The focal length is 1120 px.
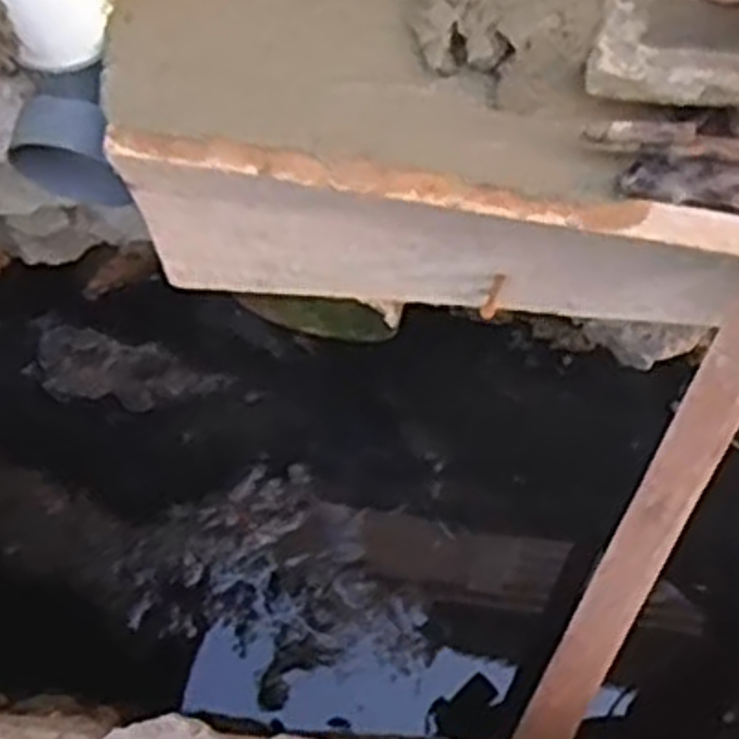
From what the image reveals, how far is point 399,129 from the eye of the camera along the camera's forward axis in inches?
20.17

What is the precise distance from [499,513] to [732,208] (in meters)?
0.444

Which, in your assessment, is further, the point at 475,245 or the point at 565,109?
the point at 475,245

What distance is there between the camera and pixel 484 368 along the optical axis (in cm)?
89.7

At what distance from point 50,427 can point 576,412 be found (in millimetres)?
419

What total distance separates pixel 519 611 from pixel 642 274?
0.336 metres

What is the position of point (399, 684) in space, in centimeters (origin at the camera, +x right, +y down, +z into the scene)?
(2.2, 23.4, 81.8)

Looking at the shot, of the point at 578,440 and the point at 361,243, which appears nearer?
the point at 361,243

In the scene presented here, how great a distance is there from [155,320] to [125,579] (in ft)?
0.675

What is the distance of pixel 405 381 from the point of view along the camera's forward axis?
0.902 meters

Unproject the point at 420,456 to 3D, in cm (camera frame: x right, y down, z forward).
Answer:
(4.1, 7.0, 89.4)

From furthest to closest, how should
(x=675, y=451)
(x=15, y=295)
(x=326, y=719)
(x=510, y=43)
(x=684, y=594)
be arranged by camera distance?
1. (x=684, y=594)
2. (x=15, y=295)
3. (x=326, y=719)
4. (x=675, y=451)
5. (x=510, y=43)

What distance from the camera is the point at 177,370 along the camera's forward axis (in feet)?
2.984

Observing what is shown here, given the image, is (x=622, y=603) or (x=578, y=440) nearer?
(x=622, y=603)

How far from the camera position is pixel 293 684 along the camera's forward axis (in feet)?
2.720

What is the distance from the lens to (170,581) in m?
0.867

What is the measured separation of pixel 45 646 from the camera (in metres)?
0.963

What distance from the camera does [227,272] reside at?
2.097 ft

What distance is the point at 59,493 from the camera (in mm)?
888

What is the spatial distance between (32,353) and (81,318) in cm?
4.9

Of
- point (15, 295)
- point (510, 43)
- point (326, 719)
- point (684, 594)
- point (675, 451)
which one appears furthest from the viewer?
point (684, 594)

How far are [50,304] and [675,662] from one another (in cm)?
97.8

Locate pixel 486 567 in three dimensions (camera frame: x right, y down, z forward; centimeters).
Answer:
(9.0, 15.2, 84.8)
